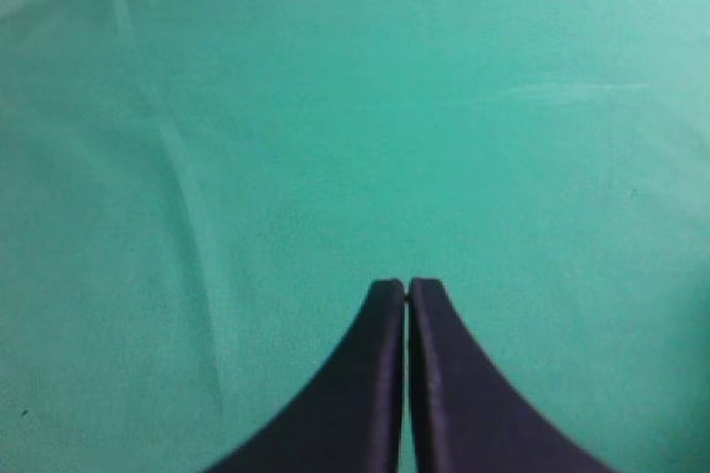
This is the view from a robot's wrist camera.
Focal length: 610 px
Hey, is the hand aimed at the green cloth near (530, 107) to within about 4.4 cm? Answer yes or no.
no
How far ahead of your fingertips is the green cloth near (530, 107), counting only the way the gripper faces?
26.3 cm
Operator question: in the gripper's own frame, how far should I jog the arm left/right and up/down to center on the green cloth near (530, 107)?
7.6 cm right and 2.7 cm down
